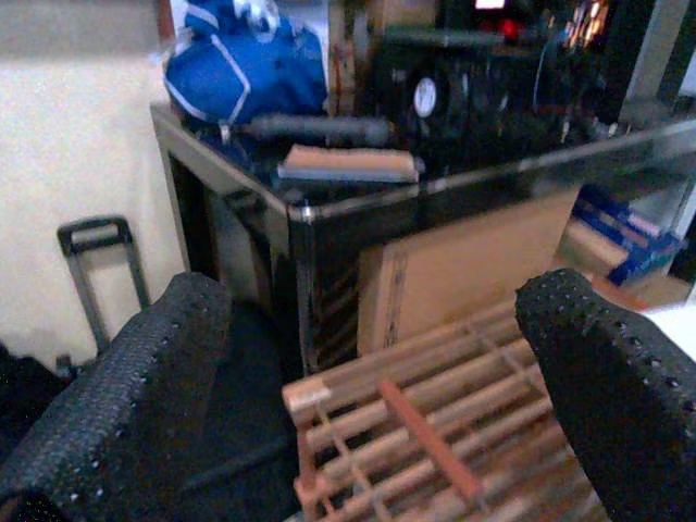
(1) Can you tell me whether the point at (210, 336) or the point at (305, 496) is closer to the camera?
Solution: the point at (210, 336)
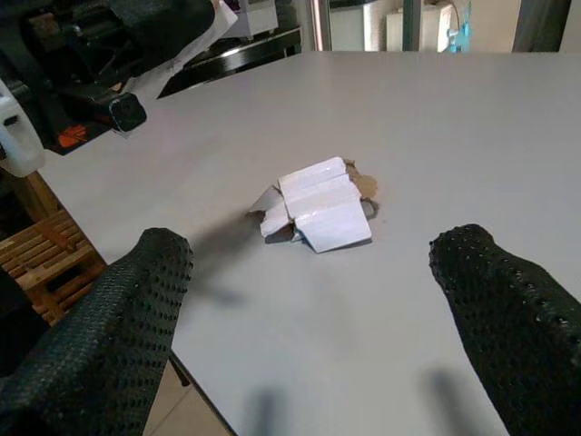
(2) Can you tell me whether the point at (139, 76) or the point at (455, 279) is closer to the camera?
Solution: the point at (455, 279)
